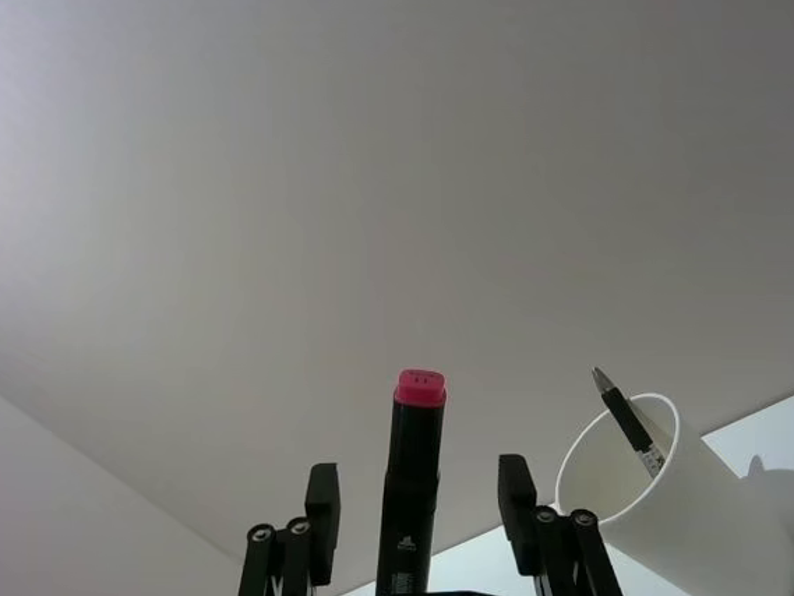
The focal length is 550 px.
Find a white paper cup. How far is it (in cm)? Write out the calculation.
Location: (692, 522)
Edges: (652, 568), (721, 460)
Span in pixels = sqrt((721 - 652)^2 + (568 - 460)^2) = 128 px
Physical span: about 6.7 cm
Depth = focal length * physical span / span in pixels = 550 * 6.7 / 128 = 28.8 cm
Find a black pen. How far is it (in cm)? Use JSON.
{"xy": [639, 438], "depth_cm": 32.3}
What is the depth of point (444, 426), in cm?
53.5
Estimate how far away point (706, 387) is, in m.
0.406
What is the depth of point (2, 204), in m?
0.572
